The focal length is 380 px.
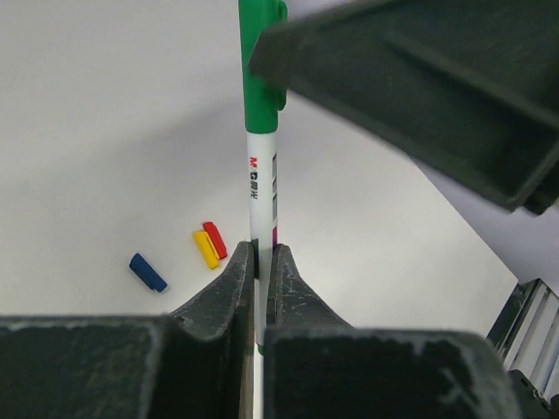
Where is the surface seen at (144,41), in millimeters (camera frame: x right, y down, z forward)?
(-182, -228, 516)

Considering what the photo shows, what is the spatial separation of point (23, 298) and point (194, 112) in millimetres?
283

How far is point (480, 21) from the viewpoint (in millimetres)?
95

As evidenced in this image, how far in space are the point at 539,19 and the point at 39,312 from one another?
362 mm

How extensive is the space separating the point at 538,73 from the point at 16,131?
435mm

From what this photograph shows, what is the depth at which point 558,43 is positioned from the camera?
0.312ft

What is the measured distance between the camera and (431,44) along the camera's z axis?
9.7 centimetres

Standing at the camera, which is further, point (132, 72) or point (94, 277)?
point (132, 72)

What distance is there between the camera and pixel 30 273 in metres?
0.321

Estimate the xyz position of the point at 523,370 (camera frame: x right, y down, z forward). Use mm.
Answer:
(320, 212, 492)

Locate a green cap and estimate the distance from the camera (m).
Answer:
(261, 105), 0.118 m

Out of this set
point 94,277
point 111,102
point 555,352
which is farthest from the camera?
point 555,352

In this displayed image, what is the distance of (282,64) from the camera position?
10.1 centimetres

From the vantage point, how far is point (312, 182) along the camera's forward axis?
20.07 inches

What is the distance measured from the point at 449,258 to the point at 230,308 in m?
0.528

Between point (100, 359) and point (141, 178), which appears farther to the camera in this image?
point (141, 178)

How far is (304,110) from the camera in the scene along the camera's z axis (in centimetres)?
58.0

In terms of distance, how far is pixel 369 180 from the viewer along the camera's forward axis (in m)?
0.560
